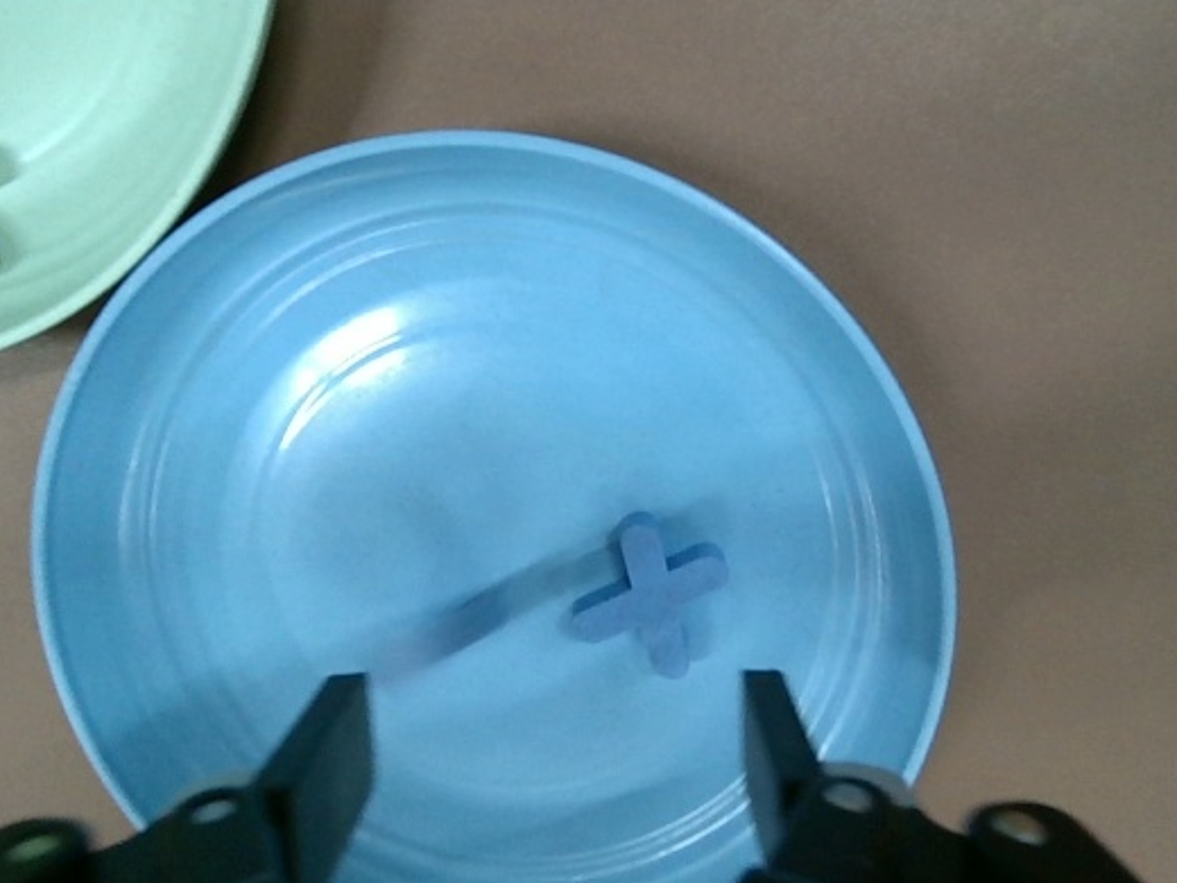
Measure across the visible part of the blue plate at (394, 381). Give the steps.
Physical size ~ 19.1 cm
Edges: (35, 527), (947, 527)
Size in the image = 947 - 35 = 912 px
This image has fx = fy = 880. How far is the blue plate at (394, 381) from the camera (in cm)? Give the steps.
Distance = focal length * physical size / size in the image = 880 * 19.1 / 912 = 18.4 cm
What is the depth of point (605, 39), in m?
0.186
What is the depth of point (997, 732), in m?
0.209
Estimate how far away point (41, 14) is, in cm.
19.1
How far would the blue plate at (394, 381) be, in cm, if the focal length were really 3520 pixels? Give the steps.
Distance = focal length * physical size / size in the image = 3520 * 19.1 / 912 = 73.7 cm
